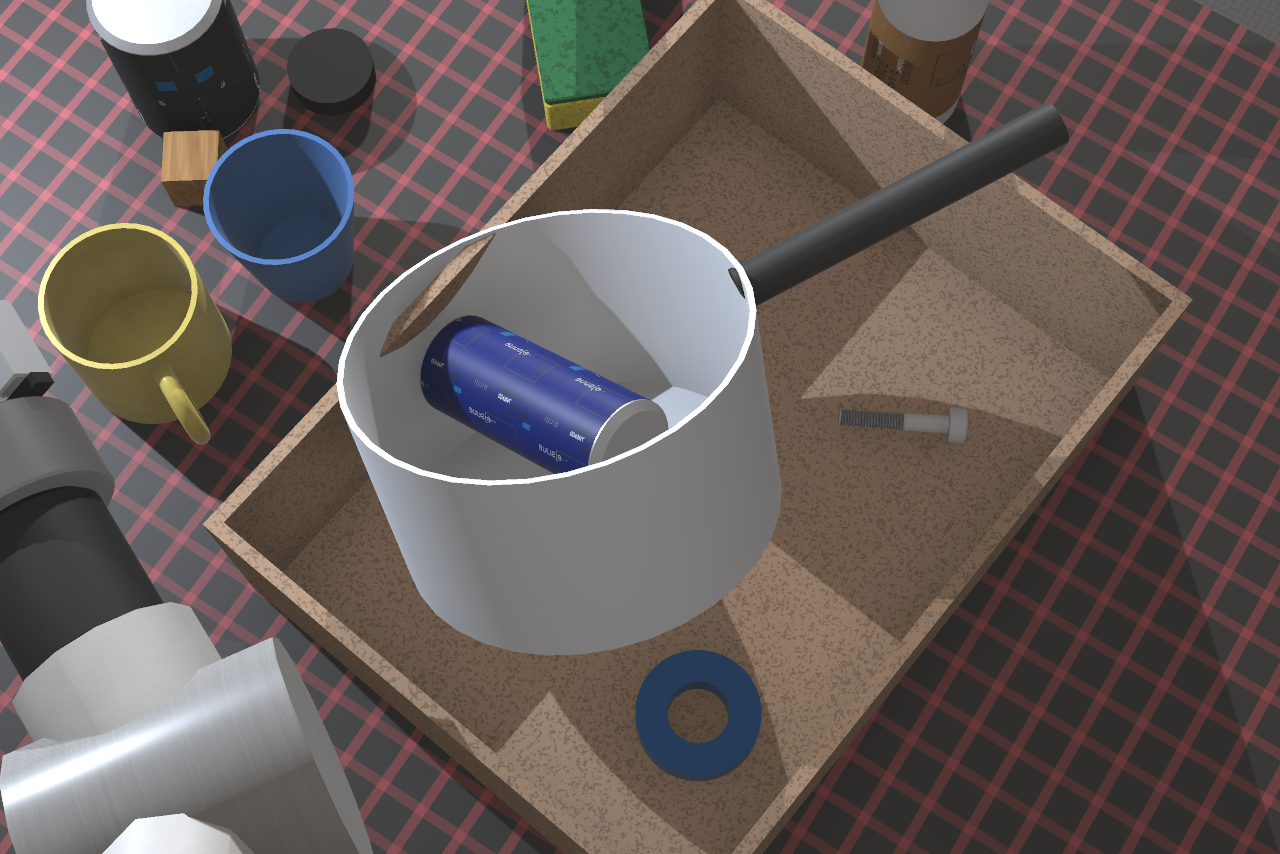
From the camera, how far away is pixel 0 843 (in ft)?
3.151

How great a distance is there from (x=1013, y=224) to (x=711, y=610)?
260 millimetres

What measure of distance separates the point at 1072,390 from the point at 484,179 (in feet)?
1.176

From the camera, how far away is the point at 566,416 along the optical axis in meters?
0.878

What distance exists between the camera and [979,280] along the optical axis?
41.50 inches

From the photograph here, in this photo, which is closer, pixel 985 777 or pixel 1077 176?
pixel 985 777

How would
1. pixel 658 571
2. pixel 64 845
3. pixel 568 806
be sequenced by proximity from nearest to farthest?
pixel 64 845
pixel 658 571
pixel 568 806

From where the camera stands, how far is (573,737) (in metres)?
0.974

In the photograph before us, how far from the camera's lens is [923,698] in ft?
3.222

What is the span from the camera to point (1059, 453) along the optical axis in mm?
901

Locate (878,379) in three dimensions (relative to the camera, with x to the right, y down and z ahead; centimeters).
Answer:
(13.4, -2.7, 104.0)

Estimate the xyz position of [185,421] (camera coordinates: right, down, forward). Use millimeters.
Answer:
(-237, -3, 970)

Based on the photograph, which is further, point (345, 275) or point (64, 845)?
point (345, 275)

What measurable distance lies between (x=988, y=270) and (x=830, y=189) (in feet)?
0.350

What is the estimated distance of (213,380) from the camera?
3.382 ft

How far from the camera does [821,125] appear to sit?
3.408 ft

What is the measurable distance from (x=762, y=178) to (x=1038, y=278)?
17.6cm
